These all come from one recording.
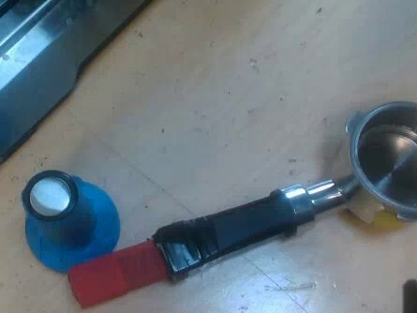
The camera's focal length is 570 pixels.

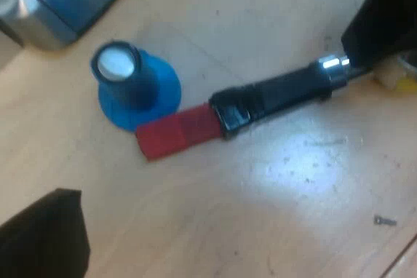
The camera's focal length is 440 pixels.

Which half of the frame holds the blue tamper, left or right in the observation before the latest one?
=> Left.
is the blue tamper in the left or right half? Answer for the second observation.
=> Left.
